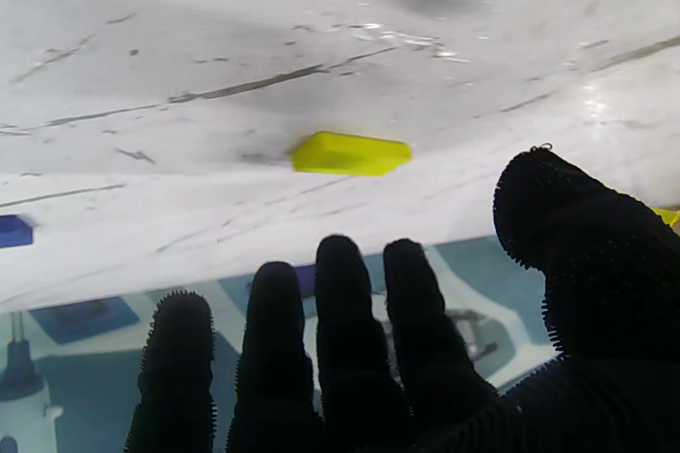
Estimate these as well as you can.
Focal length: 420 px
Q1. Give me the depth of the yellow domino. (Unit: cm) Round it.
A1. Roughly 15 cm.

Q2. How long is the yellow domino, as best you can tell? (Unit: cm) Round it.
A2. Roughly 5 cm.

